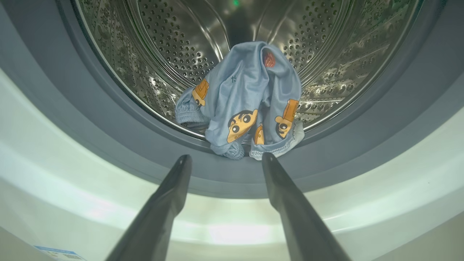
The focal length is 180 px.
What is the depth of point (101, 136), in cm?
12.6
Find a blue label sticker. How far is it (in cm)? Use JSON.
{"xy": [57, 251], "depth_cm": 22.6}
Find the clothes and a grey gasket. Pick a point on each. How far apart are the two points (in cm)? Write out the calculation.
Clothes: at (250, 104), depth ≈ 17.3 cm
Grey gasket: at (108, 137), depth ≈ 12.9 cm
Offset across the image ≈ 11.3 cm
Depth offset = 17.3 − 12.9 = 4.4 cm
Distance = √(offset across the image² + depth offset²) = √(11.3² + 4.4²) = 12.1 cm
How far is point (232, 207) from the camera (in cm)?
19.0
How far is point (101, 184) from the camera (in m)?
0.151
